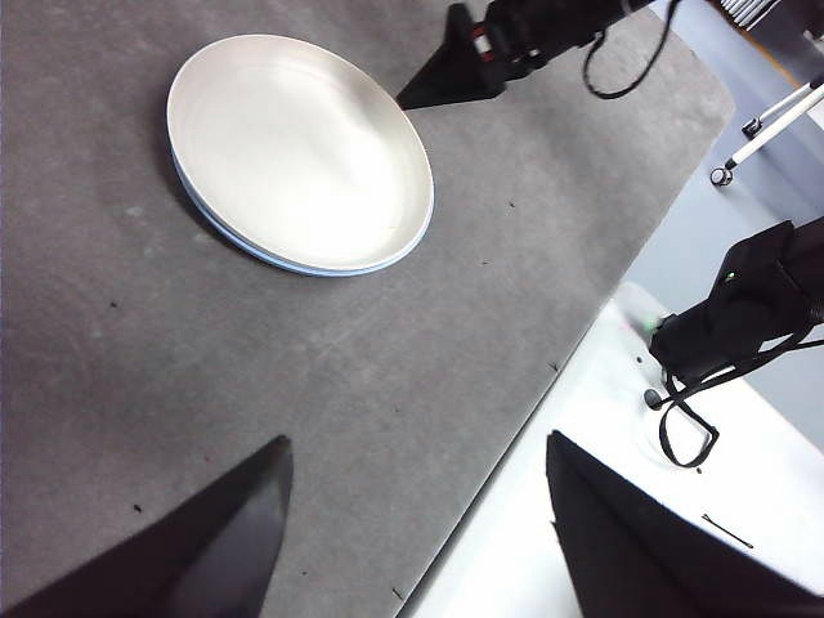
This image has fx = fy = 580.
How much distance separates the camera from the white plate? No need to be exact.
466 mm

Width of the white plate please. No need to be exact.
206 mm

